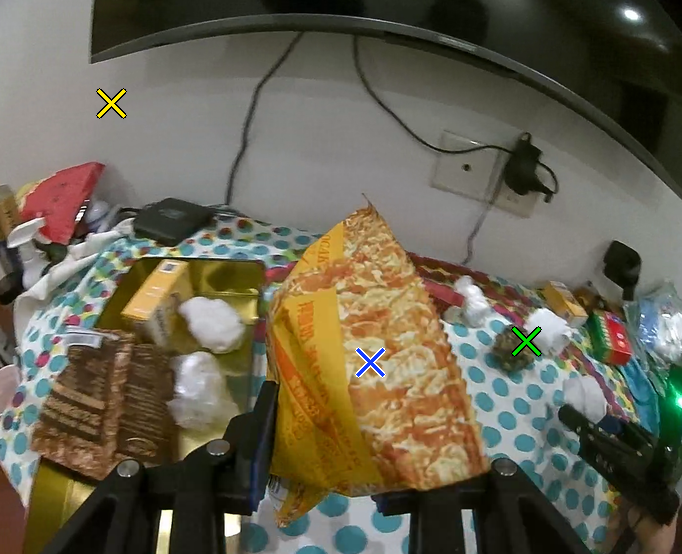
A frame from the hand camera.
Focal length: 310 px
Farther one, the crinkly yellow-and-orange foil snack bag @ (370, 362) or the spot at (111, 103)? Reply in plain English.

The spot at (111, 103) is deeper.

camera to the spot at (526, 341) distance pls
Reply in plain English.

Approximately 28.9 centimeters.

